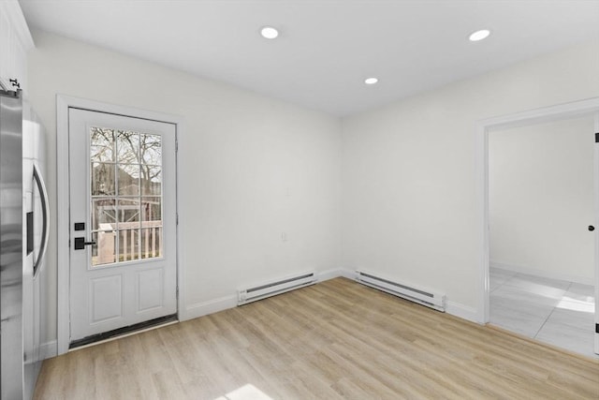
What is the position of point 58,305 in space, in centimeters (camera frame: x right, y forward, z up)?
(-201, 218, -88)

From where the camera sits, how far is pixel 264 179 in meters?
3.48

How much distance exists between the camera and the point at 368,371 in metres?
2.03

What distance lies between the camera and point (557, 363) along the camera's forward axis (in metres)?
2.11

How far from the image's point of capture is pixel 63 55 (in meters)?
2.21

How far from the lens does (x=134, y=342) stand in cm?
240

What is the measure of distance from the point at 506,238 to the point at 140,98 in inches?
239

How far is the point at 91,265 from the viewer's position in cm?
234

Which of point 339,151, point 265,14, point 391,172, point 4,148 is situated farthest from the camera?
point 339,151

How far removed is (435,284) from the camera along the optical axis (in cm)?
319

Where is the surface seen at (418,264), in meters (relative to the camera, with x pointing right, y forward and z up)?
(1.53, 3.37, -0.83)

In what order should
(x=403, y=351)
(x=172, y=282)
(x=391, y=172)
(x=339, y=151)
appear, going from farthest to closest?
1. (x=339, y=151)
2. (x=391, y=172)
3. (x=172, y=282)
4. (x=403, y=351)

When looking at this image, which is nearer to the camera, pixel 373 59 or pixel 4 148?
pixel 4 148

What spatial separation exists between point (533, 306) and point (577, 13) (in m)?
3.06

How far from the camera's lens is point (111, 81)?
95.2 inches

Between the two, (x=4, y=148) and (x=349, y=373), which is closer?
(x=4, y=148)

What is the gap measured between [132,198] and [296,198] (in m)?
2.04

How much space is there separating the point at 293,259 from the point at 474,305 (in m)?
2.22

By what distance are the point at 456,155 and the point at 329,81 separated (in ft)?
5.53

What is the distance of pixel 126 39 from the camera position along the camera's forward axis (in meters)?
2.25

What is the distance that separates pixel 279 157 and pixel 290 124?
0.54 metres

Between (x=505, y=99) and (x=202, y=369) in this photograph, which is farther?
(x=505, y=99)

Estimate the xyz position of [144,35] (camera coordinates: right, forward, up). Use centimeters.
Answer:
(-129, 218, 137)
